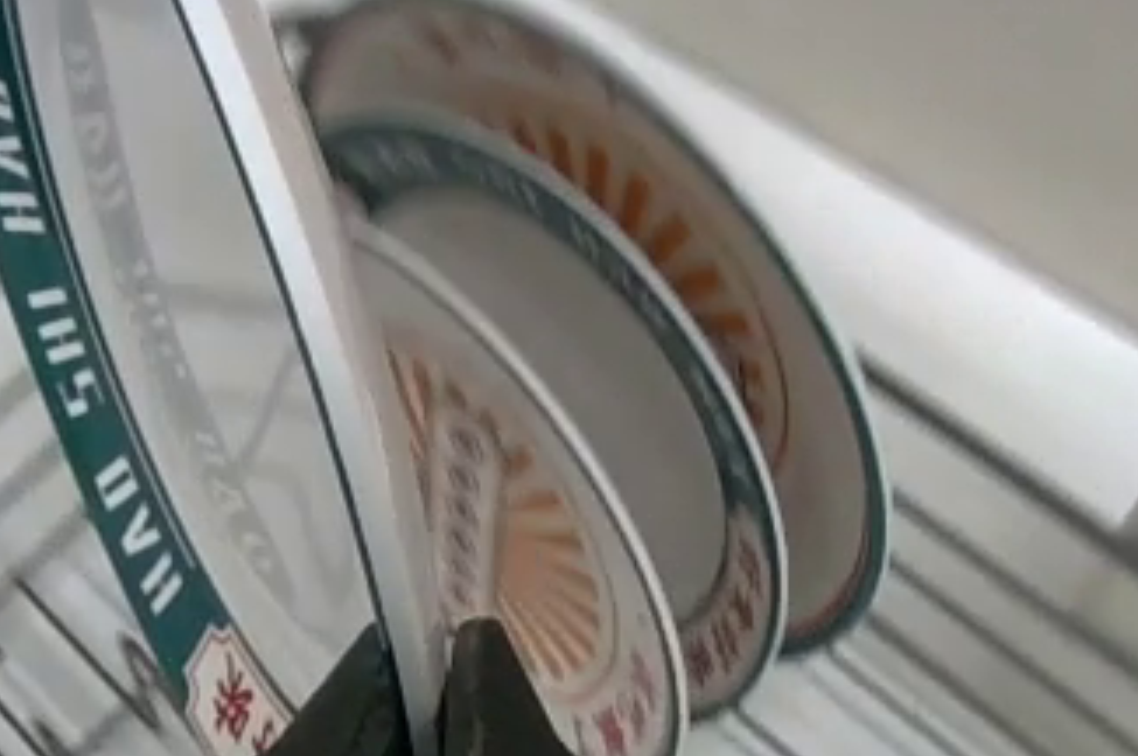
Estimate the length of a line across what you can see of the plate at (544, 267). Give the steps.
True size ≈ 14.5 cm
Edge pixels: (423, 113), (778, 642)
Size in pixels = √((778 - 423)² + (642 - 113)²) = 637 px
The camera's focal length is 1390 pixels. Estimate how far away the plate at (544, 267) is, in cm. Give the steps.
Depth = focal length × true size / size in pixels = 1390 × 14.5 / 637 = 31.6 cm
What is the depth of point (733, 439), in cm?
29.9
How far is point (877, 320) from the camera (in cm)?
46.6
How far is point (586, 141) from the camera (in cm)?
29.8
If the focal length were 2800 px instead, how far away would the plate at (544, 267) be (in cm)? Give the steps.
Depth = focal length × true size / size in pixels = 2800 × 14.5 / 637 = 63.7 cm
